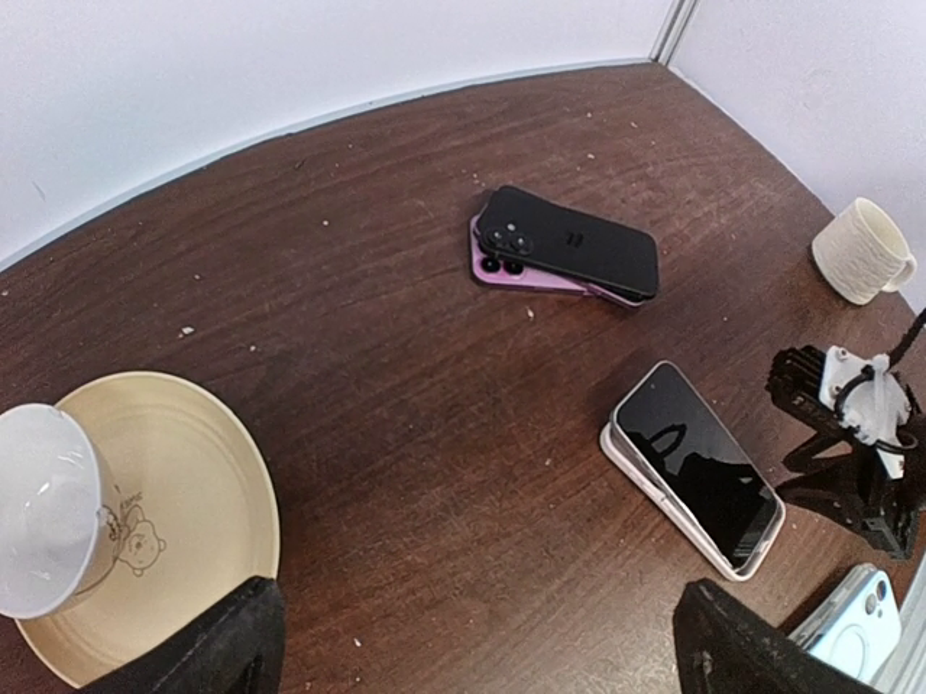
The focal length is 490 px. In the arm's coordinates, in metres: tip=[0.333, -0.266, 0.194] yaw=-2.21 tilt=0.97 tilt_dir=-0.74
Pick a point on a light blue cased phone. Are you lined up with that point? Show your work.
Light blue cased phone: at (854, 609)
Going straight down, the gripper lands at: (430, 619)
Error right in the image ≈ 0.295 m
Error up in the image ≈ -0.026 m, ignoring height (the point only appears above the landing spot because of the viewpoint)
Image right, in the arm's axes = (cos(yaw), sin(yaw)) = (cos(-2.21), sin(-2.21)) = (-0.597, -0.803)
Image up, in the arm's axes = (-sin(yaw), cos(yaw)) = (0.803, -0.597)
Move = error right * image right + error up * image up = 0.295 * (-0.597, -0.803) + (-0.026) * (0.803, -0.597) = (-0.197, -0.221) m
New position = tip + move = (0.333, -0.266) + (-0.197, -0.221) = (0.136, -0.487) m
Distance to move = sqrt((-0.197)^2 + (-0.221)^2) = 0.296 m
Lined up (within 0.02 m)? 0.296 >= 0.02, so no
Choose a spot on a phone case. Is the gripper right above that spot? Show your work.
Phone case: at (659, 499)
Going straight down, the gripper lands at: (430, 619)
Error right in the image ≈ 0.144 m
Error up in the image ≈ 0.073 m
Image right, in the arm's axes = (cos(yaw), sin(yaw)) = (cos(-2.21), sin(-2.21)) = (-0.597, -0.803)
Image up, in the arm's axes = (-sin(yaw), cos(yaw)) = (0.803, -0.597)
Move = error right * image right + error up * image up = 0.144 * (-0.597, -0.803) + 0.073 * (0.803, -0.597) = (-0.027, -0.159) m
New position = tip + move = (0.333, -0.266) + (-0.027, -0.159) = (0.306, -0.425) m
Distance to move = sqrt((-0.027)^2 + (-0.159)^2) = 0.161 m
Lined up (within 0.02 m)? 0.161 >= 0.02, so no
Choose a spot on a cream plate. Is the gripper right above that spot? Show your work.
Cream plate: at (175, 493)
Going straight down, the gripper lands at: (430, 619)
Error right in the image ≈ -0.160 m
Error up in the image ≈ 0.056 m
Image right, in the arm's axes = (cos(yaw), sin(yaw)) = (cos(-2.21), sin(-2.21)) = (-0.597, -0.803)
Image up, in the arm's axes = (-sin(yaw), cos(yaw)) = (0.803, -0.597)
Move = error right * image right + error up * image up = -0.160 * (-0.597, -0.803) + 0.056 * (0.803, -0.597) = (0.140, 0.095) m
New position = tip + move = (0.333, -0.266) + (0.140, 0.095) = (0.473, -0.171) m
Distance to move = sqrt(0.140^2 + 0.095^2) = 0.169 m
Lined up (within 0.02 m)? 0.169 >= 0.02, so no
